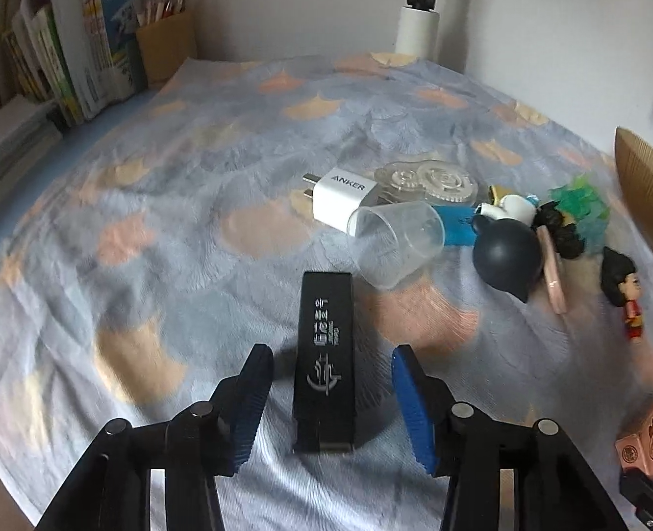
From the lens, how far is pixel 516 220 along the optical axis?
0.448 feet

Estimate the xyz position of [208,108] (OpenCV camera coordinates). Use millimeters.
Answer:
(-133, -177, 289)

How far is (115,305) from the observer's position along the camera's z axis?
0.450 feet

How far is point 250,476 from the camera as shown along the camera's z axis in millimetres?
93

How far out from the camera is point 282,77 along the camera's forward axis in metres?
0.318

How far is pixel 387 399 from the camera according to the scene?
115 millimetres

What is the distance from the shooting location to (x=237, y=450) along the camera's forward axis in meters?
0.067

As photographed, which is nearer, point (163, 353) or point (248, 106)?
point (163, 353)

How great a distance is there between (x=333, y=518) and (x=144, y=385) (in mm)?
100

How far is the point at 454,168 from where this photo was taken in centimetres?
19.6

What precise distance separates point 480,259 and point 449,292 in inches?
0.94

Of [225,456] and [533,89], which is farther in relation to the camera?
[533,89]

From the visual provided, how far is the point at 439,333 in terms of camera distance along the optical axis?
13.3 centimetres

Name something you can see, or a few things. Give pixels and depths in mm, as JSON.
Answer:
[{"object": "black lighter-like box", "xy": [326, 354], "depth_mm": 116}, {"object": "patterned cloth", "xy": [162, 192], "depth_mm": 195}]

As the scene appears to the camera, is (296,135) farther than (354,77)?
No

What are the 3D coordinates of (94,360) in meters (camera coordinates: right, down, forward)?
(-0.120, 0.048, 0.115)

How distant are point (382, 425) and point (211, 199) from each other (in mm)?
169

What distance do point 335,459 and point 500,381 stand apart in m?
0.083
